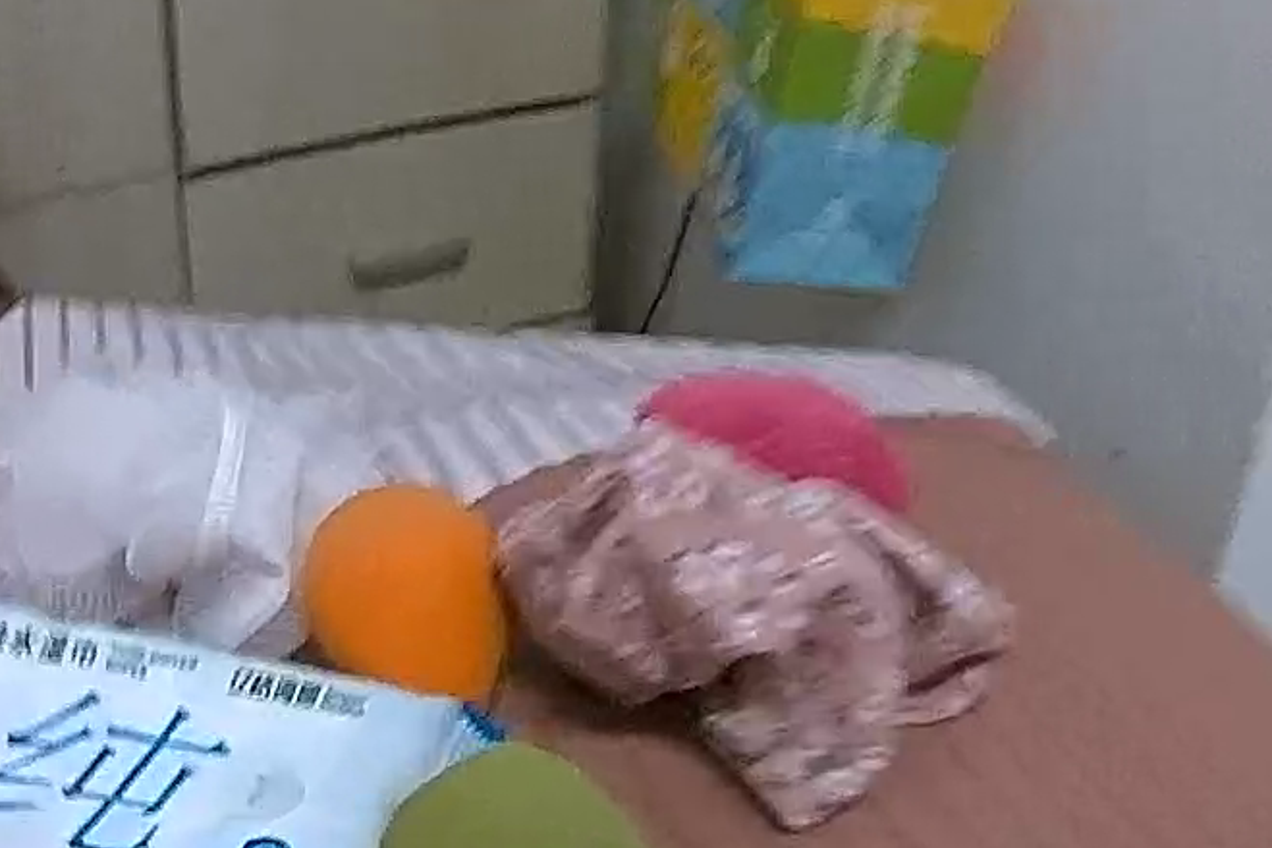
<question>Suppose a caption reads 'the orange sponge appears on the right side of the blue wipes pack'. Is the caption in error?</question>
<answer>No</answer>
<question>Sorting by position in the frame with the highest in the image listed first, which of the orange sponge or the blue wipes pack comes first?</question>
<answer>The orange sponge</answer>
<question>In image coordinates where x increases rightward, what sign, negative or positive, does the horizontal displacement from the blue wipes pack to the orange sponge have?</question>
<answer>Positive</answer>
